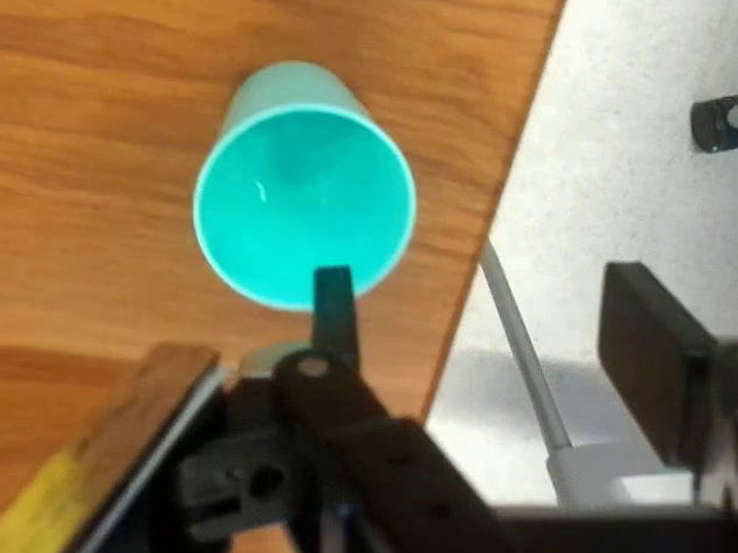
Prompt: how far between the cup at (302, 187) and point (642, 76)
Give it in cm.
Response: Roughly 94.2 cm.

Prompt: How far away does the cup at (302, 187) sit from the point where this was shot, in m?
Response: Maybe 0.259 m.

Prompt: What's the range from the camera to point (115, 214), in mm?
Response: Point (115, 214) sits about 260 mm away.

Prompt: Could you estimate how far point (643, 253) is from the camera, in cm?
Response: 120.6 cm, roughly.

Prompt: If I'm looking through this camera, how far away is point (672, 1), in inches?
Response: I'd estimate 41.6 in.

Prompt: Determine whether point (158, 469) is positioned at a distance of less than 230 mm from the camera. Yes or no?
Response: yes

